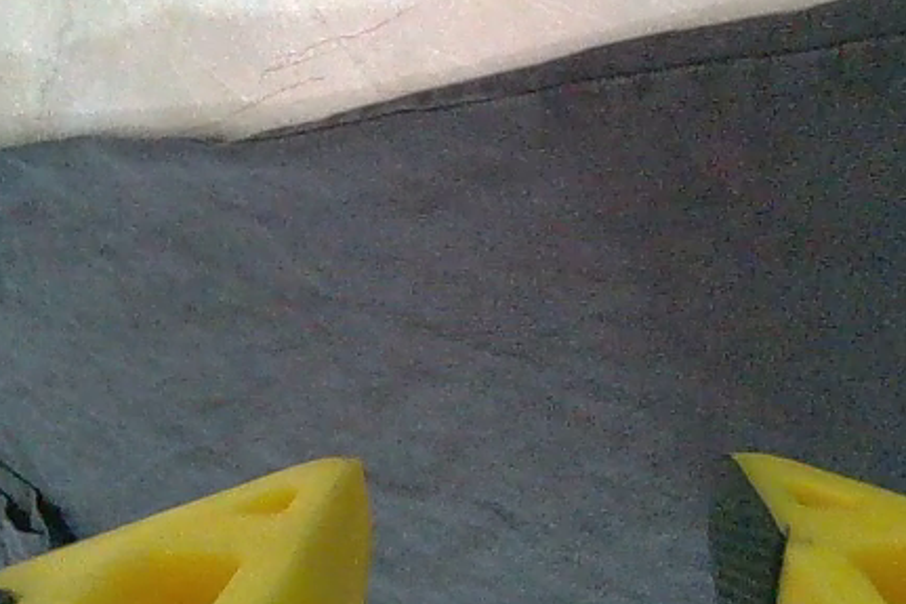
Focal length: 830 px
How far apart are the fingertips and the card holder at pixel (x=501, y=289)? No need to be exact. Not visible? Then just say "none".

none

